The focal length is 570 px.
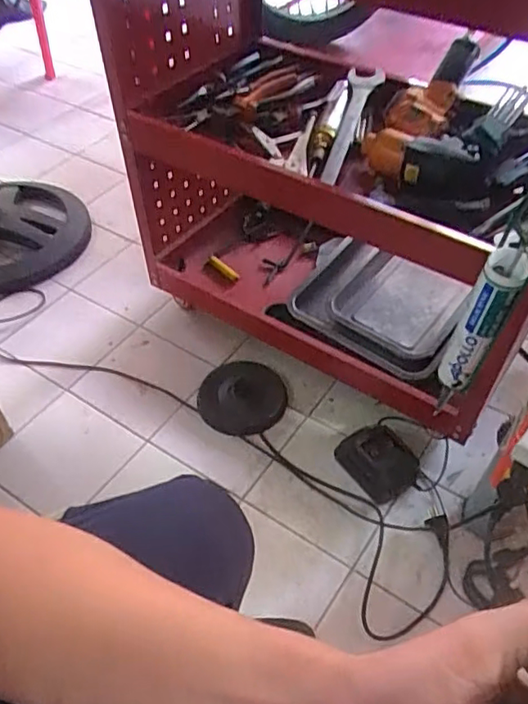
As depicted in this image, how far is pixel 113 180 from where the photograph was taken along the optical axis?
4.513 ft

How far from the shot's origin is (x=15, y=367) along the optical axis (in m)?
1.050

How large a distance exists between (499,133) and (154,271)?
0.633 metres

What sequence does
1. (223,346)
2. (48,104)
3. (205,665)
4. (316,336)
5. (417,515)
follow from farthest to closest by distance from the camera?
1. (48,104)
2. (223,346)
3. (316,336)
4. (417,515)
5. (205,665)

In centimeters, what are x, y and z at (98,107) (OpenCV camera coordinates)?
(-40.3, -59.4, 143.4)

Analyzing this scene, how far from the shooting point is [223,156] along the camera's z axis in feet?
2.520

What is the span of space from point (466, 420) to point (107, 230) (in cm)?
85.8

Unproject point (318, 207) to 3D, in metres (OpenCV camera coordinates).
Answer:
(0.071, -0.189, 0.765)

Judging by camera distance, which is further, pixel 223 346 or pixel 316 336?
pixel 223 346

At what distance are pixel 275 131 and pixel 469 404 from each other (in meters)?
0.504

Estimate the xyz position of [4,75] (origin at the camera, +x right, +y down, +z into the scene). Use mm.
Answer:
(-690, -733, 1570)

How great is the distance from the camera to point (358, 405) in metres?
0.991

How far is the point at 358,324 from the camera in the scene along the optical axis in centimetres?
98.0

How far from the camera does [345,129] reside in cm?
84.1

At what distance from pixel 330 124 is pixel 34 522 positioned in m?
0.739

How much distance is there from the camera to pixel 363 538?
2.724ft

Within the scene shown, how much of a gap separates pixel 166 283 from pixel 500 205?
62.0 centimetres

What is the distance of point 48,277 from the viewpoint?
3.974ft

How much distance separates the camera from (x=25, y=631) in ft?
0.890

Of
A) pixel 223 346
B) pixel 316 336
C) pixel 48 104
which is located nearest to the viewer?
pixel 316 336

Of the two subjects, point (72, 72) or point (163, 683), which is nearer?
point (163, 683)

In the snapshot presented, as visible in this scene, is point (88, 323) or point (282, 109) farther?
point (88, 323)

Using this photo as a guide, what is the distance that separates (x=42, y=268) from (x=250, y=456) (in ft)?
2.041
